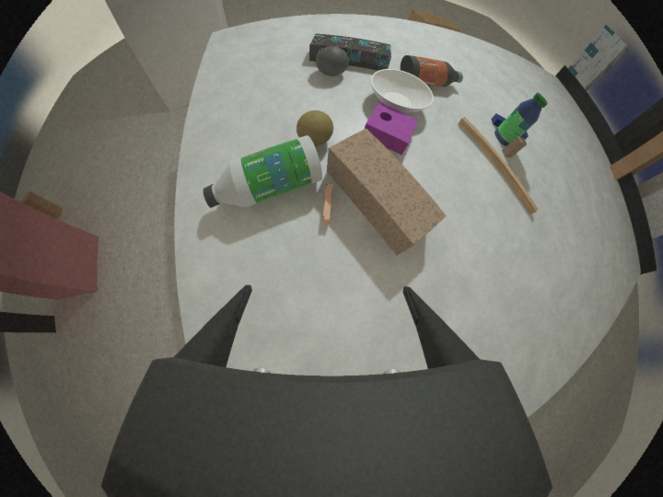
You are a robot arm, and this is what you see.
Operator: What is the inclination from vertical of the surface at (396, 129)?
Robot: approx. 90 deg
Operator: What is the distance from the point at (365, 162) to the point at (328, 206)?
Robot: approx. 3 inches
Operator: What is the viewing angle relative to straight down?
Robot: approx. 13 deg
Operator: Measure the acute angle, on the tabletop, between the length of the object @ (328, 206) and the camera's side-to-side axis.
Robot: approx. 85 deg
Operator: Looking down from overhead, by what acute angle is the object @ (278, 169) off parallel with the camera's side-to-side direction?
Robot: approx. 22 deg
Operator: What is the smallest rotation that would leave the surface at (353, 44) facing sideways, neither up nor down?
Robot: approx. 89 deg
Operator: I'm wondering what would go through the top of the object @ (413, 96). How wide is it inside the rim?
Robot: approx. 5 inches
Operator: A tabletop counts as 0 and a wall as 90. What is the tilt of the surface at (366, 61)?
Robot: approx. 90 deg
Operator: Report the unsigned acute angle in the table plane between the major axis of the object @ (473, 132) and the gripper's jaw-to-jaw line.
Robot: approx. 52 deg
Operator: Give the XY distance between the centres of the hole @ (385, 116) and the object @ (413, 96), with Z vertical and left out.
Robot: approx. 4 inches
